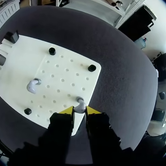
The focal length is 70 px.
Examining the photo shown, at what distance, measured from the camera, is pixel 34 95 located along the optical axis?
11.1 centimetres

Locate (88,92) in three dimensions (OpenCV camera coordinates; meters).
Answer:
(0.009, 0.017, 0.135)

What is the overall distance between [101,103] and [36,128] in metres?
0.15

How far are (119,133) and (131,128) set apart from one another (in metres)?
0.06

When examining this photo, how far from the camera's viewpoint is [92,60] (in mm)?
148

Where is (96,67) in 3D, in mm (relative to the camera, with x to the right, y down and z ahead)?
(27, -32, 143)

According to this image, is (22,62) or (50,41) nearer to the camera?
(22,62)

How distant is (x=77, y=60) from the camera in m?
0.14

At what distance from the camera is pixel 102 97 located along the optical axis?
0.480 ft

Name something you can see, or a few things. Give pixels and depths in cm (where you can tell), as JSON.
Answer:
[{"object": "grey earbud", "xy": [80, 104]}, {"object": "board", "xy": [66, 72], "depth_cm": 12.8}]

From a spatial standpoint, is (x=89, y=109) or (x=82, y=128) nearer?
(x=89, y=109)

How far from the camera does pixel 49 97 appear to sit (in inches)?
4.63

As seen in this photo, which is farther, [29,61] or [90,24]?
[90,24]

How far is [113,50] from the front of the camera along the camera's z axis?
166 mm

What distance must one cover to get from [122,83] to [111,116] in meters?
0.08

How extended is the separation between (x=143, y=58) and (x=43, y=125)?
1.241 feet

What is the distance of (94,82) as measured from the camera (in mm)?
140

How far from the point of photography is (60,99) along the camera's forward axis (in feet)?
0.40
